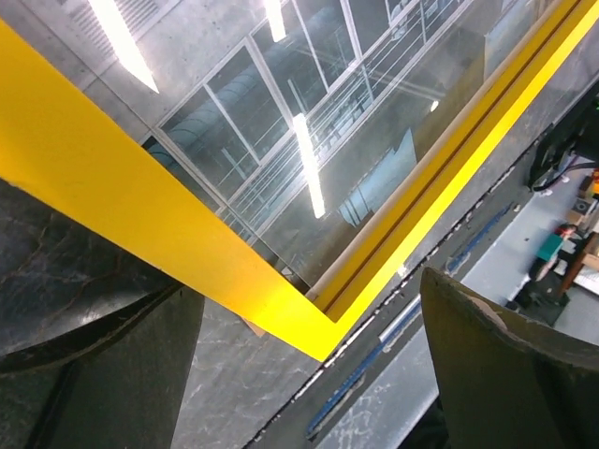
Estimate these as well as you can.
Q: Compared with the spot at pixel column 227, row 293, is the spot at pixel column 496, row 421 farther from the camera? Write 1 for yes and 0 for no.
A: 0
Q: Please verify whether the lens is less than 40 millimeters from the spot at pixel column 120, row 152. Write 1 for yes and 0 for no.
A: 0
Q: Distance from the spot at pixel column 496, row 421 to the spot at pixel column 521, row 26?
A: Approx. 233 millimeters
Q: Order the spot at pixel column 4, row 205 and the spot at pixel column 196, row 373 by distance to the camera: which is closest?
A: The spot at pixel column 4, row 205
Q: Between the spot at pixel column 521, row 26 and the spot at pixel column 540, row 105, how much farther out is the latter?
A: Approx. 107 millimeters
Q: The spot at pixel column 120, row 152 from the spot at pixel column 540, row 105, distance?
A: Approx. 360 millimeters
Q: How far off is the spot at pixel column 4, row 205 from the spot at pixel column 227, row 293?
A: Approx. 64 millimeters
